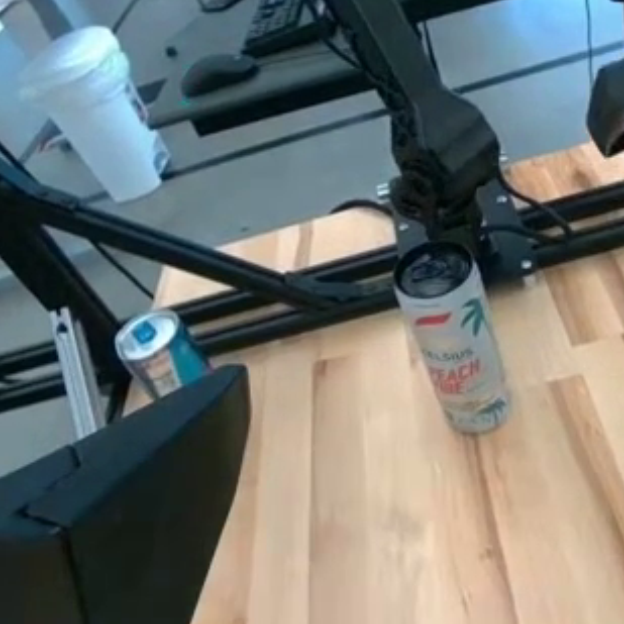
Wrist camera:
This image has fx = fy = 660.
### Do you know how wide the canned beverage at <437, 271> is? Roughly is fine.
5 centimetres

### What's the distance from my viewpoint to the canned beverage at <437, 271>? Roughly is fine.
43 centimetres

